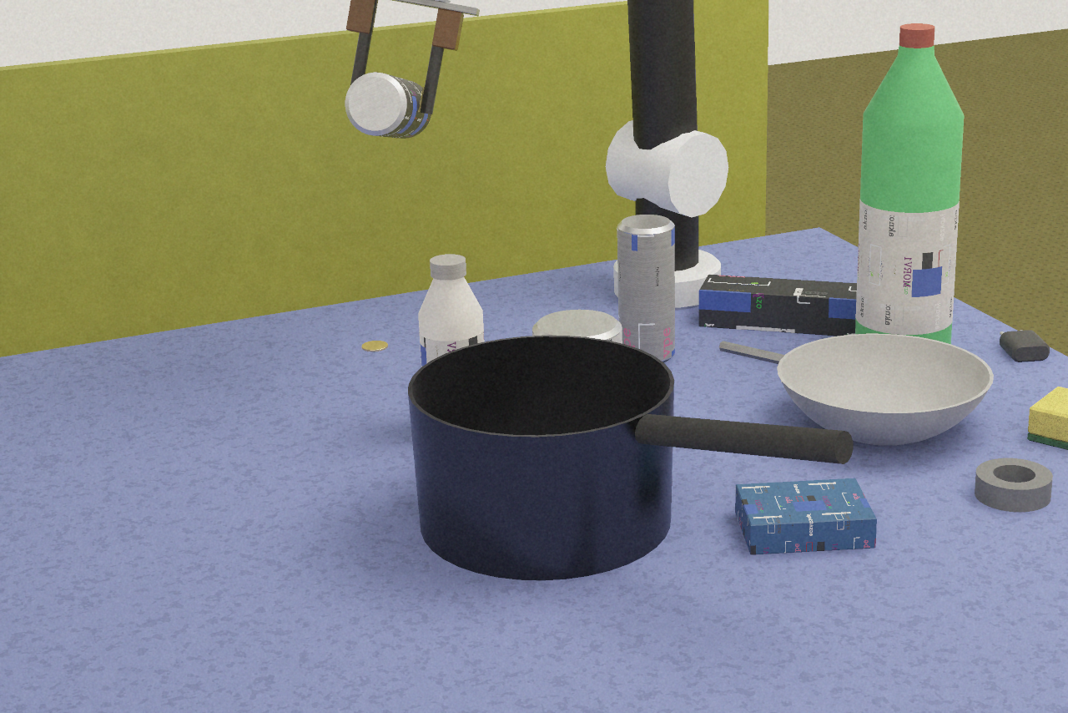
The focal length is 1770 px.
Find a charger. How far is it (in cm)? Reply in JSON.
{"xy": [1024, 346], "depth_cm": 163.5}
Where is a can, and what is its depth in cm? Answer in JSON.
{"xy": [647, 284], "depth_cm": 163.2}
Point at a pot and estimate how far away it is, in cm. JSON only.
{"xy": [564, 477], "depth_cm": 125.1}
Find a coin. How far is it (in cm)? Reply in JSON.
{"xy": [375, 346], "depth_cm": 173.0}
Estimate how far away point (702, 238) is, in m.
2.169
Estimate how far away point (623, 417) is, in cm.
141.7
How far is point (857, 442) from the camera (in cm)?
148.9
